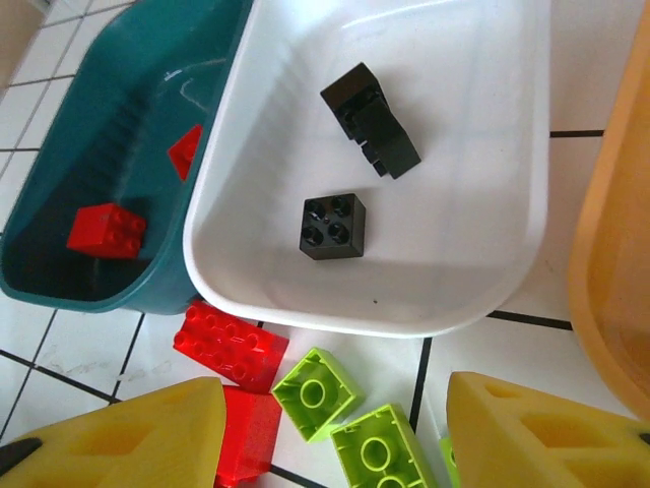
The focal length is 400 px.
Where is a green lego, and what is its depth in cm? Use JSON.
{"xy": [317, 393], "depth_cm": 19.6}
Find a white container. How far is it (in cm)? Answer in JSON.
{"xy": [454, 229], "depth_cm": 21.2}
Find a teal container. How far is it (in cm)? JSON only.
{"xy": [149, 80], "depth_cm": 35.8}
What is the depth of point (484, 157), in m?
0.218
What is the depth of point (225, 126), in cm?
22.4
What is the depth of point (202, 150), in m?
0.219
